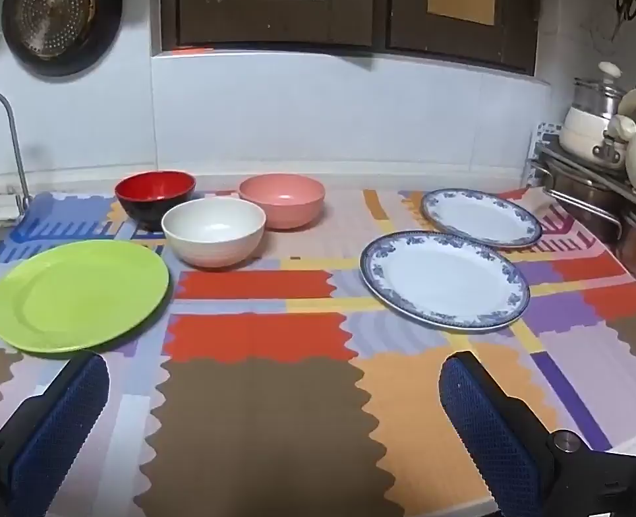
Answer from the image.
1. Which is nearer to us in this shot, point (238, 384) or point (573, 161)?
point (238, 384)
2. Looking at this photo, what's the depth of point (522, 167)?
0.754 m
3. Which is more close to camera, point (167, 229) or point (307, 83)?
point (167, 229)
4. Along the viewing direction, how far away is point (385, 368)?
0.356 m
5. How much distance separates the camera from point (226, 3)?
0.551 m
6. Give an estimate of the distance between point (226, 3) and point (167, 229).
0.392 m
